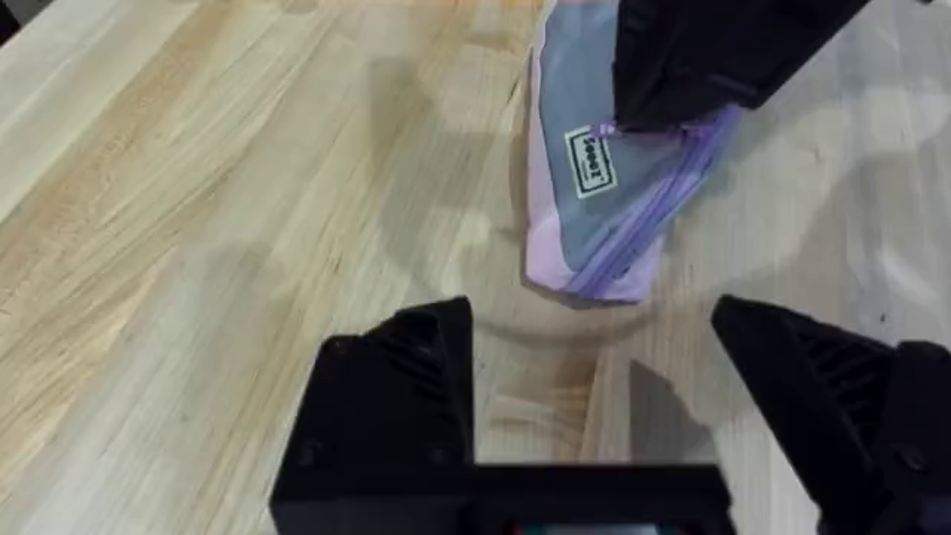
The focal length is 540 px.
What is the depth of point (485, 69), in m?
0.38
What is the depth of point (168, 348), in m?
0.26
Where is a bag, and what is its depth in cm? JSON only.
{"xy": [612, 179], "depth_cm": 26.3}
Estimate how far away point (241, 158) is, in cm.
31.8
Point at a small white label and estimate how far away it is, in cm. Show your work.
Location: (589, 155)
Endpoints: (571, 166), (610, 155)
Apparent size = sqrt((610 - 571)**2 + (166 - 155)**2) = 41 px
Real size ~ 2.0 cm
Depth = focal length * real size / apparent size = 540 * 2.0 / 41 = 26.3 cm
